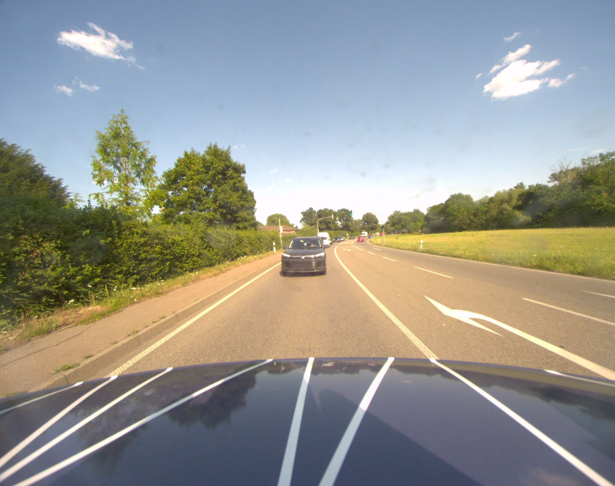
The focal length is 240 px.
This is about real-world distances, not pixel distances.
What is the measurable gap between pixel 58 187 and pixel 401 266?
746 inches

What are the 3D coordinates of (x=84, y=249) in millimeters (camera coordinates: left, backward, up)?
(5203, -5627, -147)

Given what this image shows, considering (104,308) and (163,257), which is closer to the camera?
(104,308)

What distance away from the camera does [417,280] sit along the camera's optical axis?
866cm

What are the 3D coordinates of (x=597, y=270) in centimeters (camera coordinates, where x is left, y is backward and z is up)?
(-937, -742, -88)

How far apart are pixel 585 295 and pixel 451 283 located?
2934 mm

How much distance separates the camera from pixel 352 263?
47.5 ft

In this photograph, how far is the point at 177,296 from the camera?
22.2 ft

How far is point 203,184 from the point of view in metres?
22.2

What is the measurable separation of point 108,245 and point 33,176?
34.1 ft

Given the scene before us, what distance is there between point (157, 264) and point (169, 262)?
530 millimetres

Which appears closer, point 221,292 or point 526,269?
point 221,292

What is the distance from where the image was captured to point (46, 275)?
4.84 metres

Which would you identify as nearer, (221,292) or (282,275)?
(221,292)

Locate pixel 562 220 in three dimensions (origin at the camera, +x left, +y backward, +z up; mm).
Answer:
(-53333, -48175, 4716)

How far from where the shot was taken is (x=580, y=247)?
14083 millimetres

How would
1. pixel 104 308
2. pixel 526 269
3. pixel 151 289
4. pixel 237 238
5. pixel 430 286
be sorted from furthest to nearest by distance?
pixel 237 238 → pixel 526 269 → pixel 430 286 → pixel 151 289 → pixel 104 308

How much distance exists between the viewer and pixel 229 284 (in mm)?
8338

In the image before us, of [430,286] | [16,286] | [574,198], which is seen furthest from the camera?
[574,198]

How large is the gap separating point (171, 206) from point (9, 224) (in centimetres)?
2229

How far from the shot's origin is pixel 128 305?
206 inches

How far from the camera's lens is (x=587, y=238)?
17078mm

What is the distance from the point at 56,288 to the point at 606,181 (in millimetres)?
78057
